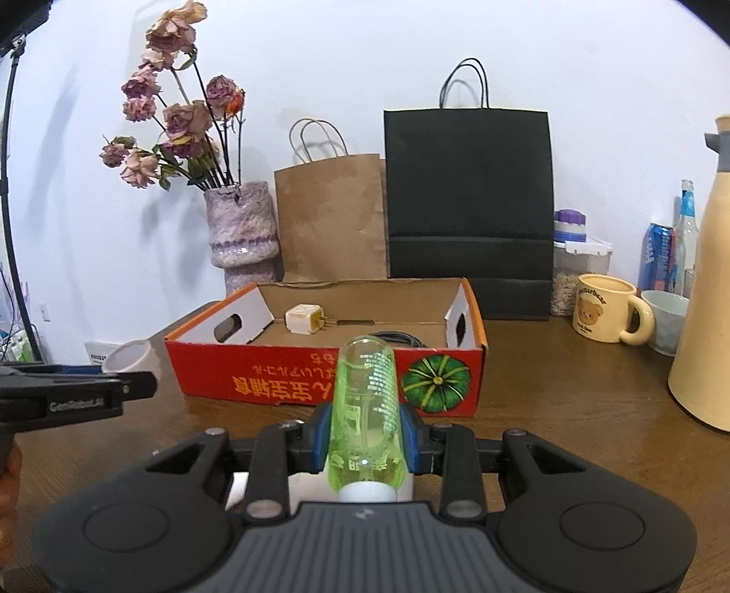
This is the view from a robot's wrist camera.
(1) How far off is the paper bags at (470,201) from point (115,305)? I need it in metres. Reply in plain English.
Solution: Roughly 1.036 metres in a straight line.
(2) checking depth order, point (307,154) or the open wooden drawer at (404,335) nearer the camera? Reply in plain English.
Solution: The camera can't see the open wooden drawer from here.
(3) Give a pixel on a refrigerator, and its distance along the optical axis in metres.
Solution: No refrigerator in view, so I can't say.
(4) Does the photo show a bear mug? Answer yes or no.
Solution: yes
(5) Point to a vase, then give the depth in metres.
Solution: (242,228), 0.540 metres
